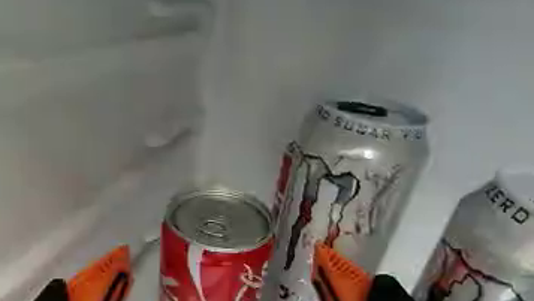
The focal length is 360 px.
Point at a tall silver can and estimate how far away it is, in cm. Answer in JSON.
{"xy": [352, 168], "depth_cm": 18.2}
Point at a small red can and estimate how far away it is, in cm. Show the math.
Position in the image: (216, 229)
Edge pixels: (161, 285), (260, 289)
Size in pixels = sqrt((260 - 161)^2 + (289 - 285)^2) = 99 px
Actual size ≈ 4.7 cm
Depth = focal length * actual size / size in pixels = 360 * 4.7 / 99 = 17.1 cm
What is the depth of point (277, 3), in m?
0.272
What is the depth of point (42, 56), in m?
0.142
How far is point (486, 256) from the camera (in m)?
0.106
